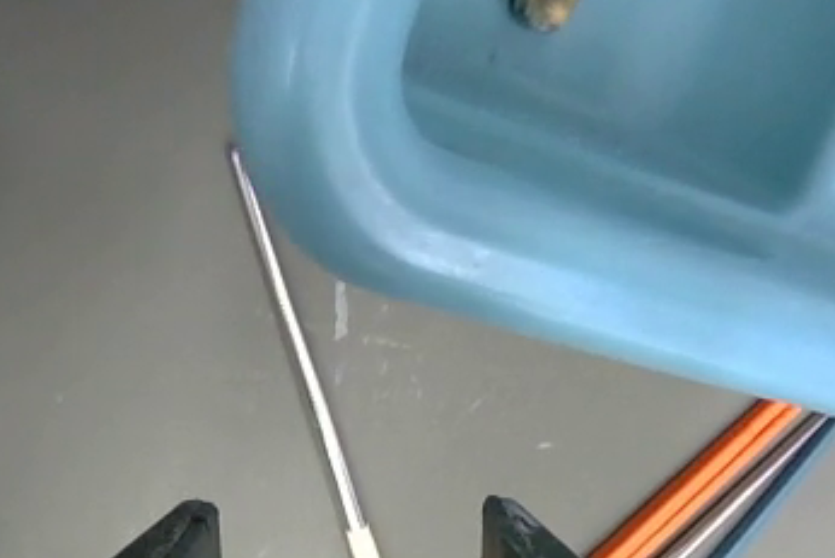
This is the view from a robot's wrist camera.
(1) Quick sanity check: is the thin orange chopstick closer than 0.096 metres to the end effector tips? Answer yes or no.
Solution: No
